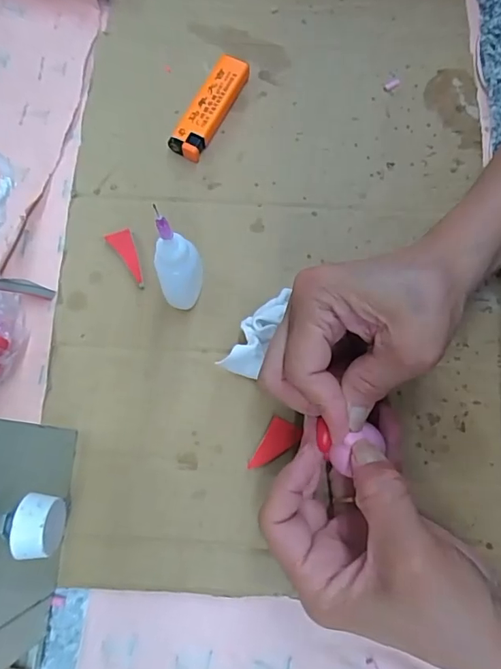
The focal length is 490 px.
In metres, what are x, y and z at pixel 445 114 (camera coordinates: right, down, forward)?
(0.139, -0.157, 0.342)

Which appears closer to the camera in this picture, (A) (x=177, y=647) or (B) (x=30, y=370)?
(A) (x=177, y=647)

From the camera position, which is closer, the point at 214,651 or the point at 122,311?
the point at 214,651

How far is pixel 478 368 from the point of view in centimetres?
30.1

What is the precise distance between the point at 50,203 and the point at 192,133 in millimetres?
107

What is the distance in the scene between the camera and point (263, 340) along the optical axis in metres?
0.28

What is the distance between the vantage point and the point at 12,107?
1.129 feet

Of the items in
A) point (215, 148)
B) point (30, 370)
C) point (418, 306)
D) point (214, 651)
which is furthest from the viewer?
point (215, 148)

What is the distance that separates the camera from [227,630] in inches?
10.52

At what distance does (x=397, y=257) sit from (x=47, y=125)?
10.28 inches

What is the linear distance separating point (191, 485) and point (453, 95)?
323 mm

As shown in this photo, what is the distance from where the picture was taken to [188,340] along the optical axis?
11.97 inches

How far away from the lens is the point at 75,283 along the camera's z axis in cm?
31.2

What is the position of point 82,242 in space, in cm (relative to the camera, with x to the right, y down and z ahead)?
(-11.0, -6.0, 31.8)

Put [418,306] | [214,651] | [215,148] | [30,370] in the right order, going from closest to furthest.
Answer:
[418,306]
[214,651]
[30,370]
[215,148]

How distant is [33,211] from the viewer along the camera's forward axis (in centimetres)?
32.6

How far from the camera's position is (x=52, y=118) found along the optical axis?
13.46 inches

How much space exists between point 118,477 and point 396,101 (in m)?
0.31

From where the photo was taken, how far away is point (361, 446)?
23.7 cm

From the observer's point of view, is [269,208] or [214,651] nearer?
[214,651]

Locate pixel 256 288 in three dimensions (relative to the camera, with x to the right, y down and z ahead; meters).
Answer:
(0.004, -0.030, 0.313)

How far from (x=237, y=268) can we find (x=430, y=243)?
0.12 meters

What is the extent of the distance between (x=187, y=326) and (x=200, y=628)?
0.17 metres
